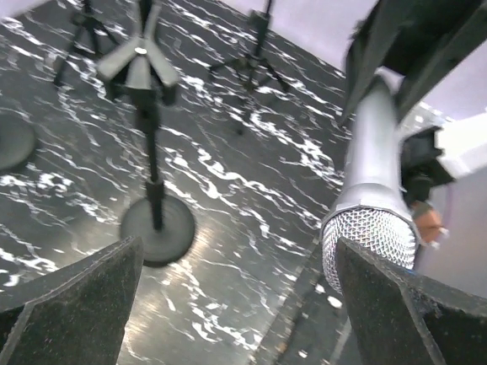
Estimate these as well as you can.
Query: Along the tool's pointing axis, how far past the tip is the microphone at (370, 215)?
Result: 1.6 cm
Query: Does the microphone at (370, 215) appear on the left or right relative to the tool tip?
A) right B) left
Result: A)
